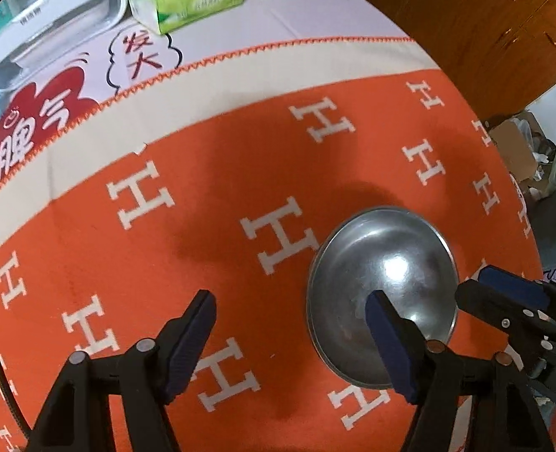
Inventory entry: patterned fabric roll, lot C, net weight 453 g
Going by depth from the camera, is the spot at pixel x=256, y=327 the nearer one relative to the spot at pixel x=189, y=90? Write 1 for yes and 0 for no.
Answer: 1
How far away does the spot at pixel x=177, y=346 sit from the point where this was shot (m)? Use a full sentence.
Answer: The image puts the spot at pixel x=177, y=346 at a depth of 0.077 m.
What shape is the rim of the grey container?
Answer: round
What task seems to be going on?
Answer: handling a metallic bowl
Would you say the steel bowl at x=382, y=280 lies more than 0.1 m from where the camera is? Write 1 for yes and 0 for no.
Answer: 1
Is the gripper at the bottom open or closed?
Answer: The gripper is open.
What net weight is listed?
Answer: 453 g
